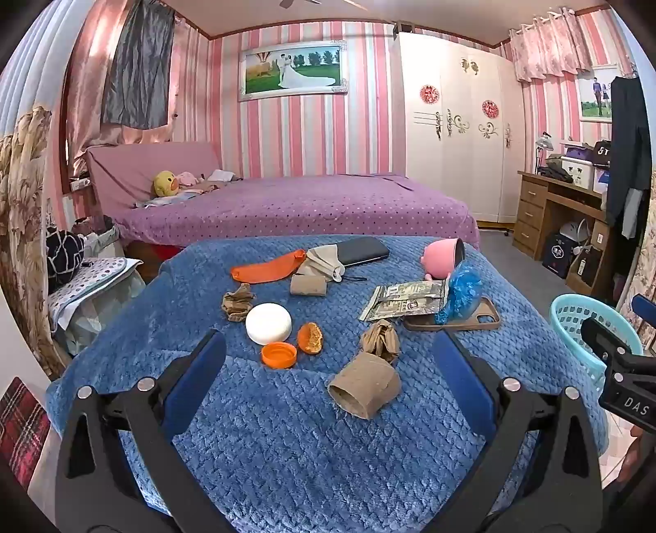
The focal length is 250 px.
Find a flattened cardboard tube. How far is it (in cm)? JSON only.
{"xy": [364, 389], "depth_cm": 19.7}
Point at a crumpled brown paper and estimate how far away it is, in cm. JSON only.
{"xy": [380, 341], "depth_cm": 26.0}
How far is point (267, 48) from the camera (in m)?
2.266
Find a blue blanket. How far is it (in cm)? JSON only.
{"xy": [286, 442], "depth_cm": 17.9}
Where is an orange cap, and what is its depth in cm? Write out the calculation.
Position in the image: (279, 354)
Opposite edges: (260, 355), (297, 355)
Size in the image = 297 - 260 = 37 px
Physical size ≈ 4.2 cm
Depth = focal length * physical size / size in the image = 250 * 4.2 / 37 = 28.4 cm
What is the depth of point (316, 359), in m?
0.277
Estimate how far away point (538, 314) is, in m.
0.309
